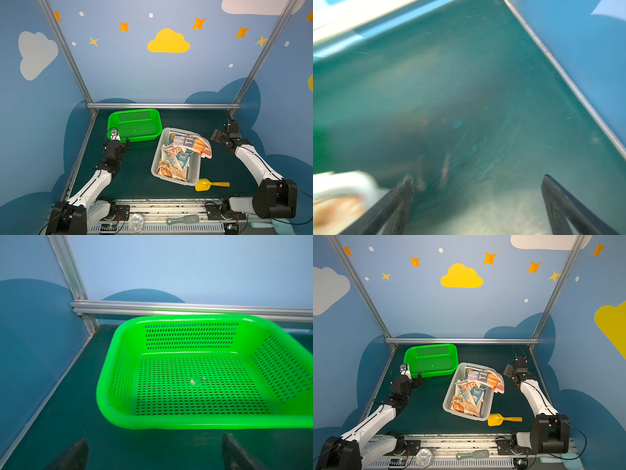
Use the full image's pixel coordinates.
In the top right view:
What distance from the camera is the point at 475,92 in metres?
0.274

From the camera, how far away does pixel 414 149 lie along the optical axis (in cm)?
26.2

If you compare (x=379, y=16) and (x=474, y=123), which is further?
(x=379, y=16)

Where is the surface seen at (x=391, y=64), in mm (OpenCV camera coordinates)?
(-190, -123, 321)

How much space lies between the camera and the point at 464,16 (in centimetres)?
33.3

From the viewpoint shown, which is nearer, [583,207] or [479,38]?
[583,207]

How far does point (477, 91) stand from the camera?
0.275 meters

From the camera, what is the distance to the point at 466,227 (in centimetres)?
22.1

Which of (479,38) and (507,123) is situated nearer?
(507,123)

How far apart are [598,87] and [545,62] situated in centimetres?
10.2

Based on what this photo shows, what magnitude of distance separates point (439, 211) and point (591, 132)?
29.5cm

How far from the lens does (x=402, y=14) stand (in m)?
0.330

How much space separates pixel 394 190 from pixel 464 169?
0.559 ft

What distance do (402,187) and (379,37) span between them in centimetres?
40.4

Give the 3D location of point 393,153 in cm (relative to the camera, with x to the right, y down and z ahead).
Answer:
(-14.7, 6.6, 26.5)

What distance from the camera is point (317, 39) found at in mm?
286

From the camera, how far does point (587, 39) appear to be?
20.8cm
